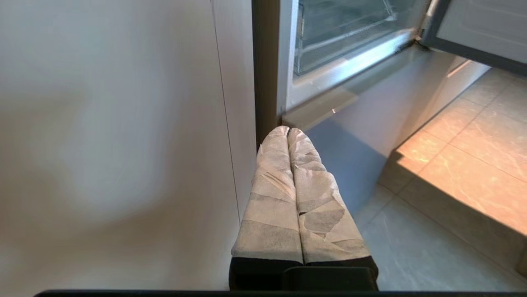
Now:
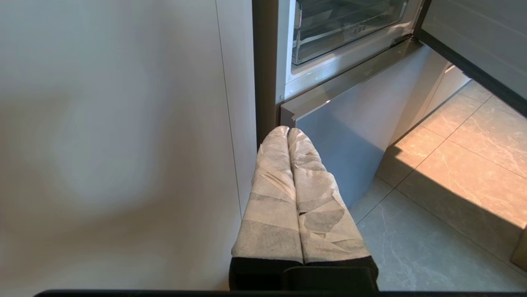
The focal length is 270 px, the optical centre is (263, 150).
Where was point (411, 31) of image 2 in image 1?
[416, 37]
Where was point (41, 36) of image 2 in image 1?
[17, 53]
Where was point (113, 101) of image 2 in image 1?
[101, 119]
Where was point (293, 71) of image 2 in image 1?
[294, 82]
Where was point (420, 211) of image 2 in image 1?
[423, 219]
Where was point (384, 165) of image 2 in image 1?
[386, 171]
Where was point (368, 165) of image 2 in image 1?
[371, 173]
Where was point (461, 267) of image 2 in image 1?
[466, 277]
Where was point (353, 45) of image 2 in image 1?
[357, 53]
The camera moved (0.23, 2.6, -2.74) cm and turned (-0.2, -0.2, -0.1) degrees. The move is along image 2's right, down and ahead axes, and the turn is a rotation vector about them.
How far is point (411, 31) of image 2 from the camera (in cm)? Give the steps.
In image 1: (416, 37)
Lens distortion: small
Without the rotation = (416, 37) rotated by (0.2, 0.2, 0.1) degrees = (418, 36)
Shift in x = 418 - 411 = 7 px, too small to triangulate
Depth by eye ~ 81.3 cm
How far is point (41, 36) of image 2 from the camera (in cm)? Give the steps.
In image 1: (17, 53)
Lens distortion: small
Without the rotation = (17, 53) rotated by (0.2, 0.2, 0.1) degrees = (19, 52)
Shift in x = 19 - 41 = -22 px
Pixels from centre = 19 - 263 = -244 px
Depth = (focal length * move right - pixels from centre * move ahead) / shift = (270 * 0.23 - (-244) * (-2.74)) / (-22) = (62.1 - 668.56) / (-22) = -606.46 / (-22) = 27.6 cm
